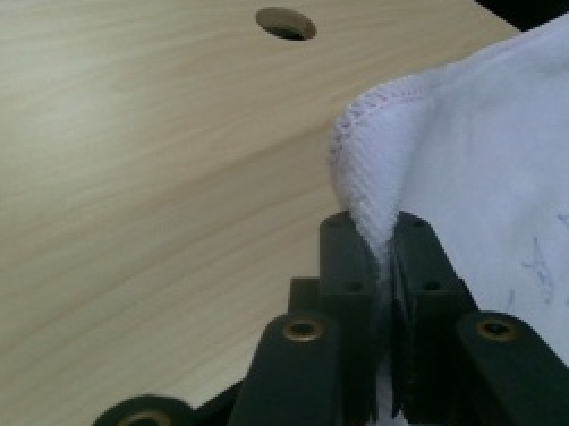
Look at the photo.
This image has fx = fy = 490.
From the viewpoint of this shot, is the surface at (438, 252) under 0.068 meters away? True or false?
False.

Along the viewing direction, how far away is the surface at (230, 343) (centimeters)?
20.7 centimeters.

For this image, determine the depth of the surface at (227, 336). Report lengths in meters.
0.209 meters.

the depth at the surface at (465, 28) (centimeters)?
46.7 centimeters.

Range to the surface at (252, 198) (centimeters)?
26.3 centimeters.

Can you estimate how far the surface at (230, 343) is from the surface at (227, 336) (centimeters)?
0.3 centimeters.

